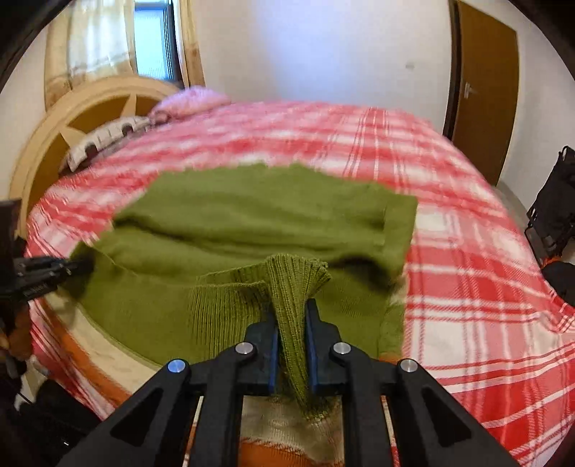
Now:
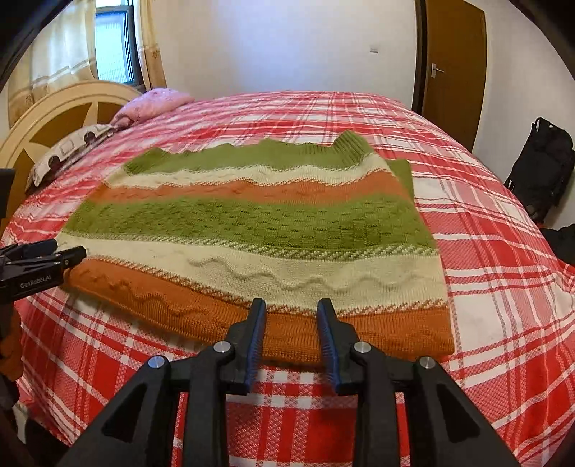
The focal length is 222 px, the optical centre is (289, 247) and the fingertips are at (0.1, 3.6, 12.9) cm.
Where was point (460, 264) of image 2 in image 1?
[440, 294]
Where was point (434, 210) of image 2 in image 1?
[430, 243]
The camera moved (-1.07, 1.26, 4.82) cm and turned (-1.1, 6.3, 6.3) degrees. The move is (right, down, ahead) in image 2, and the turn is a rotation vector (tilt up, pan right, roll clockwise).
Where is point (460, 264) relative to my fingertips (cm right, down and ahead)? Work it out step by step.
In image 1: (440, 294)
Lens distortion: too large to triangulate
Estimated depth ≈ 13.9 cm
Right of the camera ≈ 13.8 cm
Down from the camera ≈ 1.4 cm
Offset = (right, down, depth) - fingertips = (13.8, 1.4, 13.9) - (0.1, 3.6, 12.9) = (13.7, -2.2, 1.0) cm
Would closing now pinch that exact spot? no
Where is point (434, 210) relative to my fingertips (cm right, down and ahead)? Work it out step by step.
In image 1: (430, 243)
Lens distortion: too large to triangulate
Estimated depth ≈ 18.8 cm
Right of the camera ≈ 14.7 cm
Down from the camera ≈ -3.7 cm
Offset = (right, down, depth) - fingertips = (14.7, -3.7, 18.8) - (0.1, 3.6, 12.9) = (14.6, -7.3, 5.9) cm
Would closing now pinch that exact spot? no
